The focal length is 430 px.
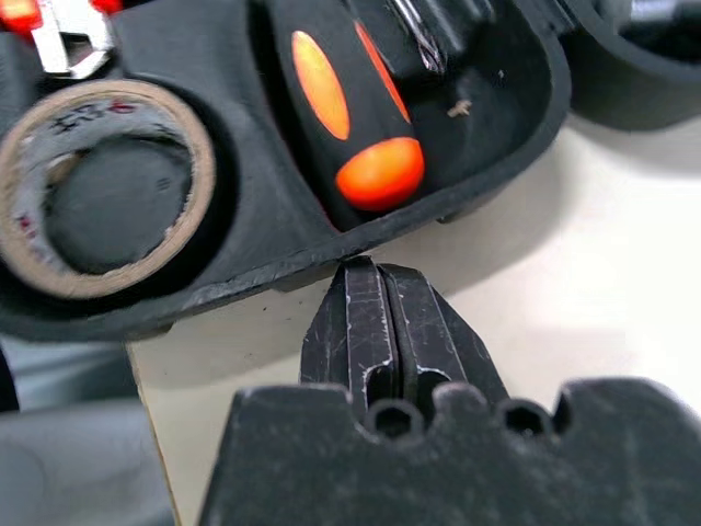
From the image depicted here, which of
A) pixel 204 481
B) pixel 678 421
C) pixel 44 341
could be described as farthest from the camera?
pixel 204 481

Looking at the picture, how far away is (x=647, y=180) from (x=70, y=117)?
0.155m

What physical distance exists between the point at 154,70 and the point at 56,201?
0.041 metres

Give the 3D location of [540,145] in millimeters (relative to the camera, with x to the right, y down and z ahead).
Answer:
(43, -25, 96)

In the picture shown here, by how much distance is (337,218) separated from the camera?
107 mm

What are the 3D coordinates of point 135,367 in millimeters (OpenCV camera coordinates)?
(-55, 28, 113)

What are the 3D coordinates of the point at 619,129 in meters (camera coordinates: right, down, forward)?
(0.081, -0.038, 0.129)

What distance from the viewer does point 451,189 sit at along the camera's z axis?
93 mm

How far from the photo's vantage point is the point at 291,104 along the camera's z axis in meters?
0.108

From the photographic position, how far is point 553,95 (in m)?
0.099

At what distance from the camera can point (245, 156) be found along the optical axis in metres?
0.107

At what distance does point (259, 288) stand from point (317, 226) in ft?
0.065

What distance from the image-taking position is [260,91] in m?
0.110

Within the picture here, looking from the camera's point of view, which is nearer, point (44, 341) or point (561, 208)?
point (44, 341)

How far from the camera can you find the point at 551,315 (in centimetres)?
11.2

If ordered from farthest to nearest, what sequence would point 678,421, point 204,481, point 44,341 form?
1. point 204,481
2. point 44,341
3. point 678,421

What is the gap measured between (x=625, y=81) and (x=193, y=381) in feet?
0.439

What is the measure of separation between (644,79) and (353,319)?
0.317 feet

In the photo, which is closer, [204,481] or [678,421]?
[678,421]

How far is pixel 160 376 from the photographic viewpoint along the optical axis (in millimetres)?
112

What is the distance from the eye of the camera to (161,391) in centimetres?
11.1
